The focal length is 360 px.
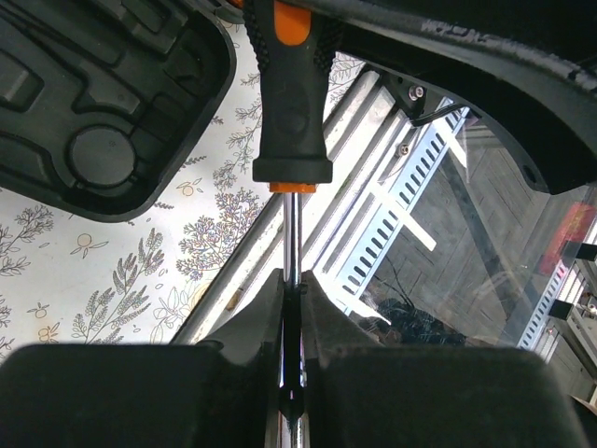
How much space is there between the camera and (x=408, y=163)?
367 mm

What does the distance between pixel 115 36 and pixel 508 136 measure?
21.8 cm

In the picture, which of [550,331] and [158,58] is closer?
[158,58]

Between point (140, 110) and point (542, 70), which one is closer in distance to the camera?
point (542, 70)

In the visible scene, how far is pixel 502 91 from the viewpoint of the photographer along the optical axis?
0.381ft

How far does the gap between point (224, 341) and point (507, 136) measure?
0.114 m

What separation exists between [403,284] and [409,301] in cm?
2.4

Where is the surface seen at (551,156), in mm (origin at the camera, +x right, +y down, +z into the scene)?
(84, -24, 120)

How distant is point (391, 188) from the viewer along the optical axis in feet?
1.183

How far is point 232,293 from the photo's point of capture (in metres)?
0.291

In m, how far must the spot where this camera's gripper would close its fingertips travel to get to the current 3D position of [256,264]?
0.153

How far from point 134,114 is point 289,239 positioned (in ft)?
0.523

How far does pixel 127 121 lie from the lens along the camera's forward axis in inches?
8.77

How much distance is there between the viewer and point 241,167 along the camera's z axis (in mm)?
278

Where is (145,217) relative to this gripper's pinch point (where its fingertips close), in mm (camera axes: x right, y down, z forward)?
(-103, -27, 99)

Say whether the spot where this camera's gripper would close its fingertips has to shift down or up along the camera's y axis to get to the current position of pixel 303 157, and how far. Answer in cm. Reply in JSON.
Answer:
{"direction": "up", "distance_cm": 3.9}

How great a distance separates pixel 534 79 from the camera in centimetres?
7.6

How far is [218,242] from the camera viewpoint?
278 millimetres

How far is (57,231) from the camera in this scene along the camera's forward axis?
8.78 inches

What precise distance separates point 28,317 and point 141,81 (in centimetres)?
16.3

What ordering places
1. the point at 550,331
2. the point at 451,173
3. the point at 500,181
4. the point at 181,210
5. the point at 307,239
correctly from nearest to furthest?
the point at 181,210
the point at 307,239
the point at 451,173
the point at 500,181
the point at 550,331

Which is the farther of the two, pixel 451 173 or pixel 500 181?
pixel 500 181

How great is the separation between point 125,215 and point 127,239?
0.041m

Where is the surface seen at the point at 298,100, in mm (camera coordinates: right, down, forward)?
(-1, -36, 100)

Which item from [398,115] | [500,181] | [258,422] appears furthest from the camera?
[500,181]

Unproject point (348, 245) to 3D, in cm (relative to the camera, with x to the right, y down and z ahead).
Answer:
(4.5, 1.5, 34.4)

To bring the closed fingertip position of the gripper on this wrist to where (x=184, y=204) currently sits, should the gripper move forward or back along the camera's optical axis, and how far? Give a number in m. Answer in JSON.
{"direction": "forward", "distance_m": 0.111}
